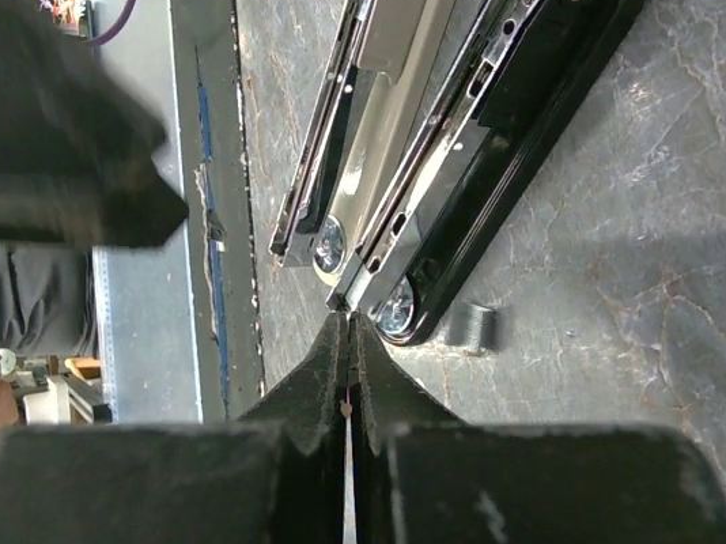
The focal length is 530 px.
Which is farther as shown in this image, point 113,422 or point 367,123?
point 113,422

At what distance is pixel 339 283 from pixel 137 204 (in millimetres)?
113

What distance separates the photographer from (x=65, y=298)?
954 millimetres

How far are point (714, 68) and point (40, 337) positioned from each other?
1.073 meters

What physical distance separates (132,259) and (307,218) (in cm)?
43.8

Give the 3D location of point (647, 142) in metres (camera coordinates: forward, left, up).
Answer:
(0.143, -0.077, 0.035)

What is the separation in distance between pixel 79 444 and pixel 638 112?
154mm

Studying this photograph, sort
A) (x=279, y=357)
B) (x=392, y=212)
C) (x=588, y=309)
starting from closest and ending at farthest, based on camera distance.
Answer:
(x=588, y=309)
(x=392, y=212)
(x=279, y=357)

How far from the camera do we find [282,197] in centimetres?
31.1

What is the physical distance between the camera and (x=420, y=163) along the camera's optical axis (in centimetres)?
17.7

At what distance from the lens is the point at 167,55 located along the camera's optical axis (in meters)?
0.456

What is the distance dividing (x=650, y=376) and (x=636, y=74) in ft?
0.271

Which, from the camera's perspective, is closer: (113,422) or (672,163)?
(672,163)

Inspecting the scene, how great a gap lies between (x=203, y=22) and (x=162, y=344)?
29.9 cm

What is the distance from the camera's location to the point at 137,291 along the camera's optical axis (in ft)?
1.930

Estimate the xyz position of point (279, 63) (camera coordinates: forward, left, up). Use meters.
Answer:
(0.304, 0.048, 0.121)

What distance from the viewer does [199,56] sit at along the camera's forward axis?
0.398 m

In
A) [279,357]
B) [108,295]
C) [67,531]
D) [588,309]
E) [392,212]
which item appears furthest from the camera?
[108,295]

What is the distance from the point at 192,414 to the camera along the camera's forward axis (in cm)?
46.1

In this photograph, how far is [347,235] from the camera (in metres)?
0.244

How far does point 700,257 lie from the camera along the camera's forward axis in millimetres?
134

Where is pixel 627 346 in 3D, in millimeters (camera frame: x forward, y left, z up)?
(151, -75, -21)

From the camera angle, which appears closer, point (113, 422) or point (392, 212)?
point (392, 212)
